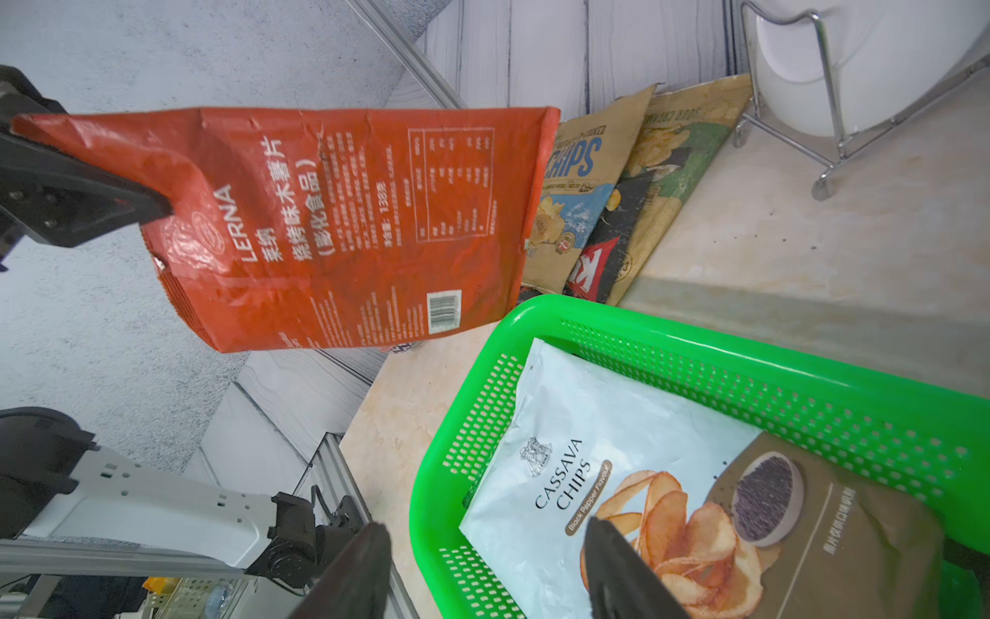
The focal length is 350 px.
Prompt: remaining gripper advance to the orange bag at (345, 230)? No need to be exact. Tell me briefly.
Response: About 6 inches.

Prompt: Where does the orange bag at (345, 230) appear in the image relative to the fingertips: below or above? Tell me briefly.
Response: In the image, the orange bag at (345, 230) is above the fingertips.

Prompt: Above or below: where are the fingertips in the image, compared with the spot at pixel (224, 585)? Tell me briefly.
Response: The fingertips appear above the spot at pixel (224, 585) in the image.

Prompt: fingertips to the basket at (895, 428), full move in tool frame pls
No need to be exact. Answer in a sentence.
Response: The TCP reaches the basket at (895, 428) after a tool-frame translation of 7 inches to the right, 1 inch down and 3 inches forward.

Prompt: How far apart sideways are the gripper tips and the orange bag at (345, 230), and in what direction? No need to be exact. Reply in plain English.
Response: Roughly 3 inches to the left for the orange bag at (345, 230).

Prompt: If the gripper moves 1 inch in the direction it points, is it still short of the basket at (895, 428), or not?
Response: yes

